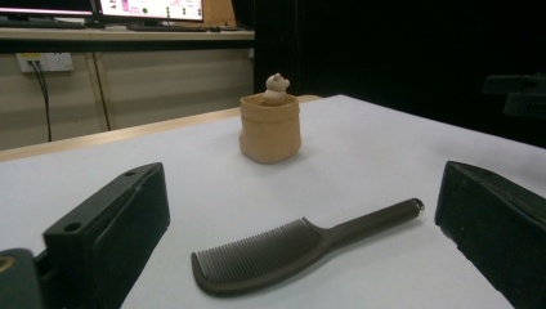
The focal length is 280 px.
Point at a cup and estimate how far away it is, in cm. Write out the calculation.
Pixel: (269, 128)
Endpoints: (270, 76), (270, 164)
Size in the image = 164 - 76 = 88 px
Physical size ≈ 11.6 cm
Distance from the camera = focal length * physical size / size in the image = 280 * 11.6 / 88 = 36.9 cm
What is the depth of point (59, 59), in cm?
113.9
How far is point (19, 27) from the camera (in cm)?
119.9
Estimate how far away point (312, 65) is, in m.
1.468
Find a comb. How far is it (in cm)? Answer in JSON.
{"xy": [296, 247], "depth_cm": 22.5}
